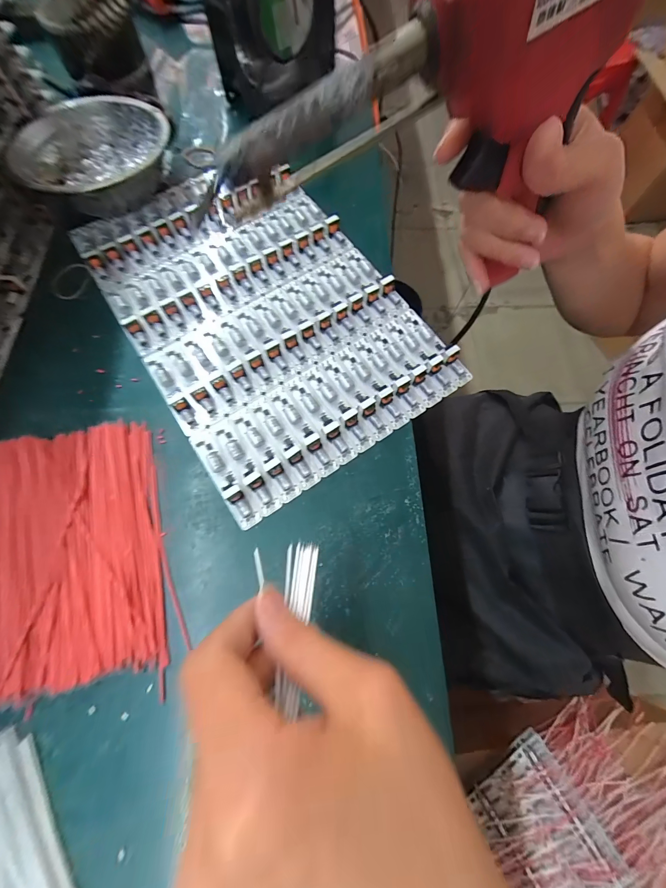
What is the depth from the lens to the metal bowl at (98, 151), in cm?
30.1
